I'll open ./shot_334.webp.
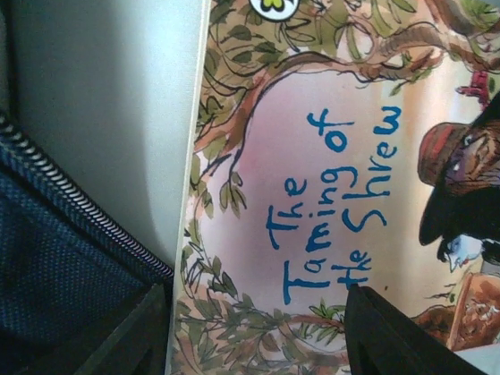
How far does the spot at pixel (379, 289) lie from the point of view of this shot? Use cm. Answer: Estimated at 12 centimeters.
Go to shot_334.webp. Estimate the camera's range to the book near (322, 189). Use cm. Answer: I'd say 11 centimeters.
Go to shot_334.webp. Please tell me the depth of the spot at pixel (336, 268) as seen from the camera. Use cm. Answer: It's roughly 11 centimeters from the lens.
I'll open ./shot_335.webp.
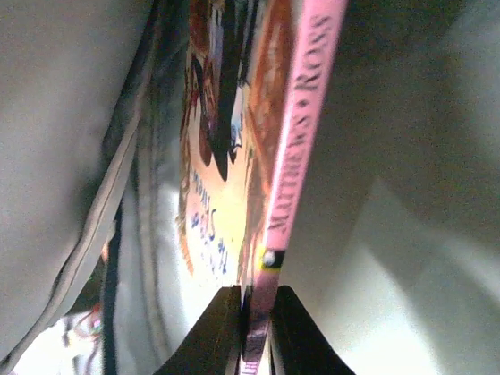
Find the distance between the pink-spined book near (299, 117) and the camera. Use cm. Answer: Somewhere near 6 centimeters.
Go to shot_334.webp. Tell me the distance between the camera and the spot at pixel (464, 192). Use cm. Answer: Roughly 13 centimeters.
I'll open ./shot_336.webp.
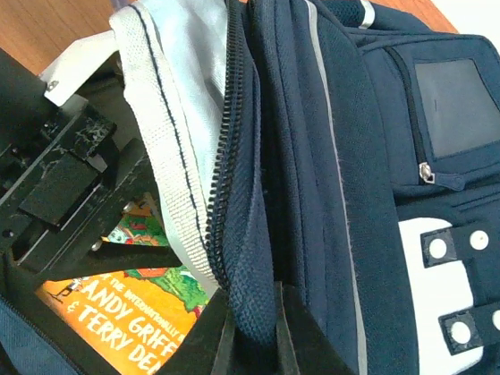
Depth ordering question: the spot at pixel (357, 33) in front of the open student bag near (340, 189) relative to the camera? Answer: no
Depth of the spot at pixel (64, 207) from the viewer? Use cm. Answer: 14 centimeters.
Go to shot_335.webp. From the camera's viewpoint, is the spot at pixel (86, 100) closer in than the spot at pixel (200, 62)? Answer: no
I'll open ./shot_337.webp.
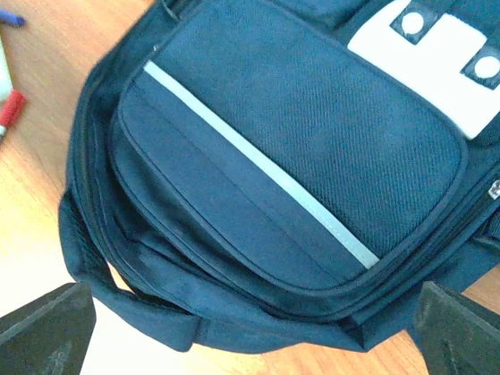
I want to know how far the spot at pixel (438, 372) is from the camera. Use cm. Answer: 8 centimeters.
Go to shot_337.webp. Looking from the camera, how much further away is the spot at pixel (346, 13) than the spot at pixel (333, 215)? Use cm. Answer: The spot at pixel (346, 13) is 4 centimeters farther back.
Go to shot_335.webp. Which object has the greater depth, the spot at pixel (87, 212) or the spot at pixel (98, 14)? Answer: The spot at pixel (87, 212) is further.
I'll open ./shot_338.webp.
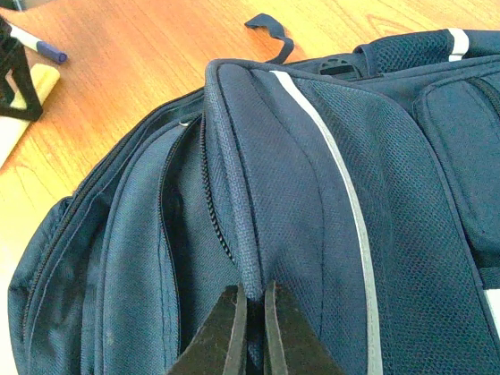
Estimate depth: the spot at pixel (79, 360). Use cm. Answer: Roughly 18 centimeters.
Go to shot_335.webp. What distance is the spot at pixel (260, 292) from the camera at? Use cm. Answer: 7 centimeters.
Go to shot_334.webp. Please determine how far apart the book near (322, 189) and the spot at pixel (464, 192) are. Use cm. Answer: It comes to 6 centimeters.
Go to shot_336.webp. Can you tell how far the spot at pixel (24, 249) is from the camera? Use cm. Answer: I'd say 14 centimeters.
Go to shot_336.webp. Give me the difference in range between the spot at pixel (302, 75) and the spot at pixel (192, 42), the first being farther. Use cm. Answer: Just about 4 centimeters.
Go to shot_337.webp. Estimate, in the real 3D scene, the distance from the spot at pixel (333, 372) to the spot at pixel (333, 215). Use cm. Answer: Roughly 14 centimeters in a straight line.
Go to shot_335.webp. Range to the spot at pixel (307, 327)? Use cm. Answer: About 7 centimeters.
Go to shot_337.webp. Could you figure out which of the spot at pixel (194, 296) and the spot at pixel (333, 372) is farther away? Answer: The spot at pixel (333, 372) is further.
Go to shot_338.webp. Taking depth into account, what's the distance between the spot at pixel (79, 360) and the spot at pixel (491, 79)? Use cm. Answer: It comes to 30 centimeters.
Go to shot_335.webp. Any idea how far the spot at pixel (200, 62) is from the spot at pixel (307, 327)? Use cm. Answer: Best guess: 10 centimeters.
